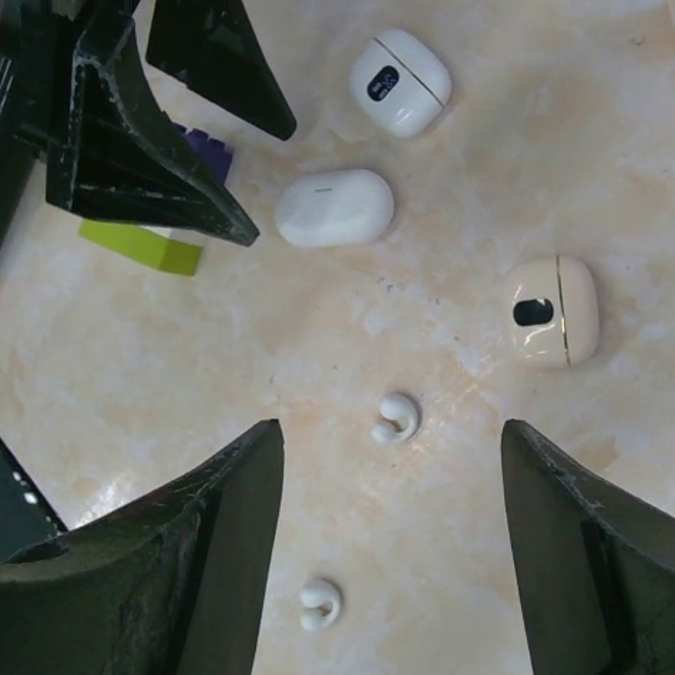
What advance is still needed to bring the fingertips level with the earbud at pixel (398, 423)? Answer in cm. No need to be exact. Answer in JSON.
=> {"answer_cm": 10}
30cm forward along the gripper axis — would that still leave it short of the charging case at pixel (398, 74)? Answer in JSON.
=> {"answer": false}
